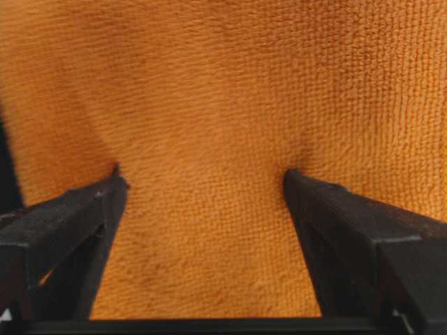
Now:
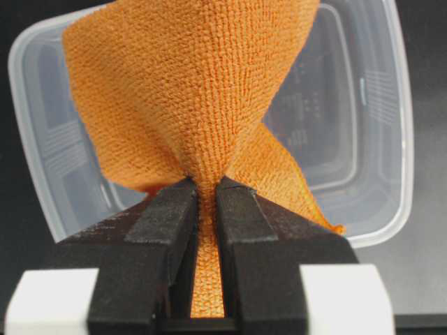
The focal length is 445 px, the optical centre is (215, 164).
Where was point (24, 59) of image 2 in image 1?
out of view
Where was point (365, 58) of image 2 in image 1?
out of view
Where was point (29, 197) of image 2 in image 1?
out of view
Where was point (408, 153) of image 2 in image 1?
out of view
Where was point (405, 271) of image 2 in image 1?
out of view
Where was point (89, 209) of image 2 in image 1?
out of view
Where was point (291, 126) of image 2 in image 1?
out of view
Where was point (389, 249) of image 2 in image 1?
out of view
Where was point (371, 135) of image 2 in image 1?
out of view
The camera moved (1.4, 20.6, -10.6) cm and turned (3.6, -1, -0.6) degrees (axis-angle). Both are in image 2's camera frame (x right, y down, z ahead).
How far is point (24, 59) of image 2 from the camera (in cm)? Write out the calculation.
Match in image 1: out of view, so can't triangulate
Depth ≈ 24.3 cm
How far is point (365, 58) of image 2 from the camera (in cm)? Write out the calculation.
Match in image 1: out of view, so can't triangulate
Depth ≈ 25.0 cm
